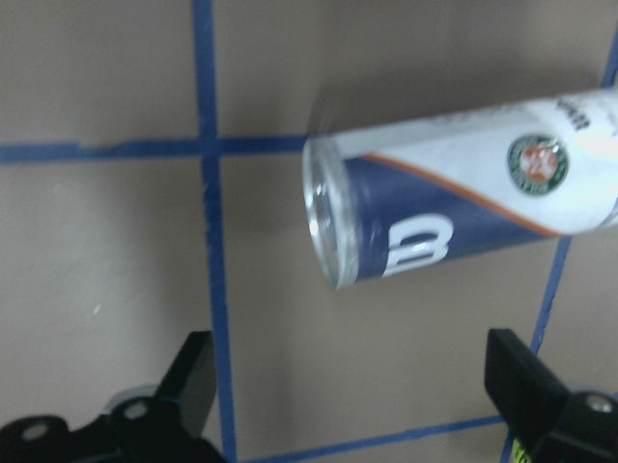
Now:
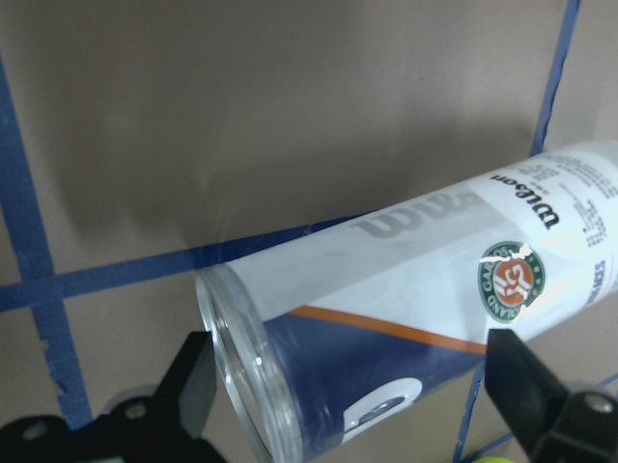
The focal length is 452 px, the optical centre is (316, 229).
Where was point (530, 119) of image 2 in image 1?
[597, 66]
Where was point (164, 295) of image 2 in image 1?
[282, 167]
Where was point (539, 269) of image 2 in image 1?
[563, 158]
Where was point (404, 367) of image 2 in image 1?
[438, 205]
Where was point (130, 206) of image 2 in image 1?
[268, 96]
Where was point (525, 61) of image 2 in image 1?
[590, 13]
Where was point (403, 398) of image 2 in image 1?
[437, 235]
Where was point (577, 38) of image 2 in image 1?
out of view
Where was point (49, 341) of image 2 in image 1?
[207, 185]
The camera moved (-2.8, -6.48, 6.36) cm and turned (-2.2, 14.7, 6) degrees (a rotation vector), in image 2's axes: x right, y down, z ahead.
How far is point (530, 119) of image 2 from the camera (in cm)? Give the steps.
Match in image 1: (597, 66)
Lens distortion: small
Without the rotation = (597, 66) rotated by (2.2, -14.7, -6) degrees = (442, 45)
Parallax in x = 442 - 530 = -88 px
Pixels from centre = 442 - 316 = 126 px
Depth = (focal length · move right - pixels from centre · move ahead) / parallax = (452 · (-2.8) - 126 · 6.36) / (-88) = (-1265.6 - 801.36) / (-88) = -2066.96 / (-88) = 23.5 cm
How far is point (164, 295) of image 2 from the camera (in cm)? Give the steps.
Match in image 1: (282, 167)
Lens distortion: small
Without the rotation = (282, 167) rotated by (2.2, -14.7, -6) degrees = (152, 156)
Parallax in y = 156 - 295 = -139 px
Pixels from centre = 156 - 229 = -73 px
Depth = (focal length · move down - pixels from centre · move ahead) / parallax = (452 · (-6.48) - (-73) · 6.36) / (-139) = (-2928.96 - (-464.28)) / (-139) = -2464.68 / (-139) = 17.7 cm
